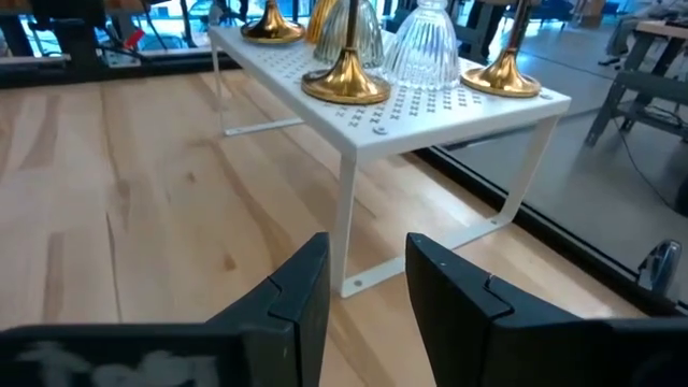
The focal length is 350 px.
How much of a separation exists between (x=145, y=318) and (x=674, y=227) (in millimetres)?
2386

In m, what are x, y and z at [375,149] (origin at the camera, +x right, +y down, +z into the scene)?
(0.019, -0.024, 0.199)

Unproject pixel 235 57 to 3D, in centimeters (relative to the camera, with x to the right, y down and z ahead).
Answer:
(-10.4, -13.2, 34.0)

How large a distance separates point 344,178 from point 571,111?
3561mm

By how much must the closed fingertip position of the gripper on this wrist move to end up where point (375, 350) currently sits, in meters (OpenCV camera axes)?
(0.012, 0.092, 0.132)

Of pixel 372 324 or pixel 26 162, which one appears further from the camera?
pixel 26 162

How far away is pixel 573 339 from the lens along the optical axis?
0.04m

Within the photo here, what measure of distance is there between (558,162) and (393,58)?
2403mm

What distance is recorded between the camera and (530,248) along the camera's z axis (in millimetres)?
340

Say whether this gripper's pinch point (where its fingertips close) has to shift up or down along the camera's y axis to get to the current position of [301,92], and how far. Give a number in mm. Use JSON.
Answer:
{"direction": "up", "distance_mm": 89}

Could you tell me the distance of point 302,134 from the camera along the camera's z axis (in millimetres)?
500

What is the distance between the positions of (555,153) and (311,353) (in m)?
2.75

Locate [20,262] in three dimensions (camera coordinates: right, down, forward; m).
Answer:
(-0.258, 0.057, 0.277)

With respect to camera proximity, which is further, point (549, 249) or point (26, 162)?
point (26, 162)

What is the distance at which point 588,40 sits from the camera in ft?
16.77

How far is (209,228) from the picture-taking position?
1.074 feet

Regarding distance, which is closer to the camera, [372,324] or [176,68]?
[372,324]

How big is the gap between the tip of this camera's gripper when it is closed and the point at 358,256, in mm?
210

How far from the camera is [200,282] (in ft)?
0.91

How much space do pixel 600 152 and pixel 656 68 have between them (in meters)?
0.61

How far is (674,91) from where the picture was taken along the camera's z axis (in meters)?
2.07

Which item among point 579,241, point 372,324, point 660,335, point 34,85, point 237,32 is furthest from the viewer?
point 34,85

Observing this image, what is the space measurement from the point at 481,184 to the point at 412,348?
0.738 feet

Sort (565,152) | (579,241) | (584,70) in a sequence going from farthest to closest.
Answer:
(584,70) > (565,152) > (579,241)

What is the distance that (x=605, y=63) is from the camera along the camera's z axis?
422.0cm

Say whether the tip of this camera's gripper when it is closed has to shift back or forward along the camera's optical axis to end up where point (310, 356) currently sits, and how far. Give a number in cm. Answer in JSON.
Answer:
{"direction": "back", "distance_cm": 4.1}

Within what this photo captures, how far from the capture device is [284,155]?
450mm
